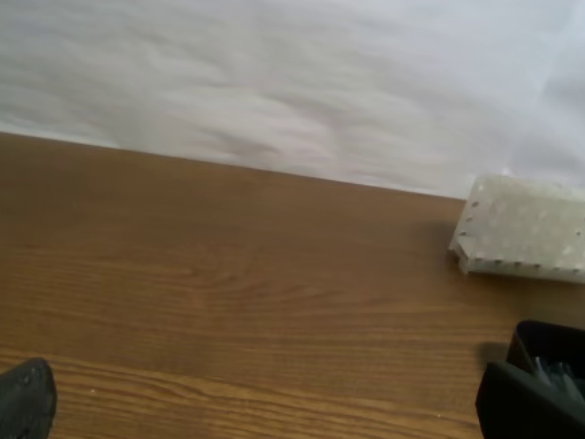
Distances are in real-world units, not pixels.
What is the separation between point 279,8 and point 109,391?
45.4cm

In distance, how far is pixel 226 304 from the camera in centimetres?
37.0

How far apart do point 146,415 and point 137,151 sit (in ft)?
1.427

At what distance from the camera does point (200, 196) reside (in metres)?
0.528

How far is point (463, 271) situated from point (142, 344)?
335mm

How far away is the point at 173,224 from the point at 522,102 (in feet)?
1.523

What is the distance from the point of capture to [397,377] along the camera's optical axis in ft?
1.082

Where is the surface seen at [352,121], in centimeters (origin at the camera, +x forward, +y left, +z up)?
(59.1, -7.9, 13.1)

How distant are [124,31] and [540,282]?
0.569m

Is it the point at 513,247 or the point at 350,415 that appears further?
the point at 513,247

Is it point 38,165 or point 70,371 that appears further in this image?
point 38,165

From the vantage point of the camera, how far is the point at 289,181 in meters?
0.602

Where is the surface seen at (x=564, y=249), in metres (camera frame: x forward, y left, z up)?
(0.465, -0.280, -0.031)

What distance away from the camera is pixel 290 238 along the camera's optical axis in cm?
47.6

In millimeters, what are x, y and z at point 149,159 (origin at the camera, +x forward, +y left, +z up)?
(599, 201, 85)

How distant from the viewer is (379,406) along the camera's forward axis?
0.305 metres

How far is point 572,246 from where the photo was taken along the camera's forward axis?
464mm

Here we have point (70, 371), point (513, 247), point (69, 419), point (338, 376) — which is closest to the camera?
point (69, 419)

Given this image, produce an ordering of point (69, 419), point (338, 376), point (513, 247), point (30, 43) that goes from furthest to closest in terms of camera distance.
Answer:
point (30, 43)
point (513, 247)
point (338, 376)
point (69, 419)

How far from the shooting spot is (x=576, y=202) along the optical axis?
0.442 metres

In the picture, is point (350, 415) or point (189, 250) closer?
point (350, 415)

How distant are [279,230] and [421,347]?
19.8 centimetres

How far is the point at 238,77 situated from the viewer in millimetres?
563
